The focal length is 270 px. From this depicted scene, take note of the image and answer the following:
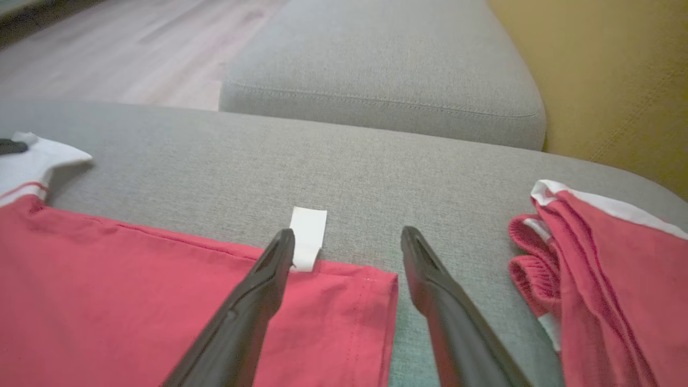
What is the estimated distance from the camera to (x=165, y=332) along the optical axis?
0.139 m

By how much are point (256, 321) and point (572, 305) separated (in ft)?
0.490

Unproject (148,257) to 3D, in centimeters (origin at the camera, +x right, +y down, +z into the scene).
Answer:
(-12.6, 2.8, 16.7)

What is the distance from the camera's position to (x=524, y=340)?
0.151m

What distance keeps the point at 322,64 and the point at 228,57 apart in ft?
3.441

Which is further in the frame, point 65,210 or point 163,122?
point 163,122

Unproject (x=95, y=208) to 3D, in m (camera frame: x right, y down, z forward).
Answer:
(-0.189, -0.004, 0.195)

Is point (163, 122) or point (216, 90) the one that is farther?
point (216, 90)

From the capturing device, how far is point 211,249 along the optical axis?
0.565 feet

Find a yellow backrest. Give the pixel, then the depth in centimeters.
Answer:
[618, 81], 31.8 centimeters

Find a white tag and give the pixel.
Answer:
[308, 237]

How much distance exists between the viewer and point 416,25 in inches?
19.65

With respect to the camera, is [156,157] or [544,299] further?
[156,157]

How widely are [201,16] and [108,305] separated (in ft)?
6.571

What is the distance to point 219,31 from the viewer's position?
4.585 ft

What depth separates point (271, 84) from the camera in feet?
1.343

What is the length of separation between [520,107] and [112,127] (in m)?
0.532

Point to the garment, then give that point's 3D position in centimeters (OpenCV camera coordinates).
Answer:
(134, 296), at (-12.3, 4.8, 15.1)

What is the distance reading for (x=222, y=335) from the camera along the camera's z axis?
0.207 ft

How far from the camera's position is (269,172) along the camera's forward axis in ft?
0.747
